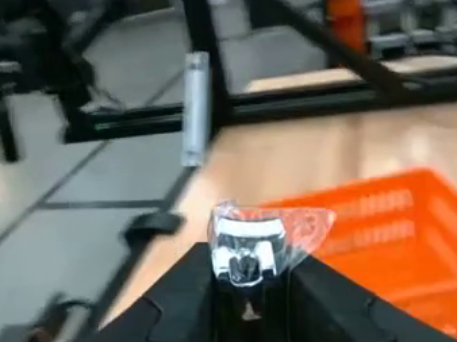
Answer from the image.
What's the remaining forward stroke to the orange tray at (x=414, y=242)? Report lengths in millimeters.
=> 188 millimeters
Where does the orange tray sit laterally compared with the fingertips? Report lengths in millimeters.
=> right 147 millimeters
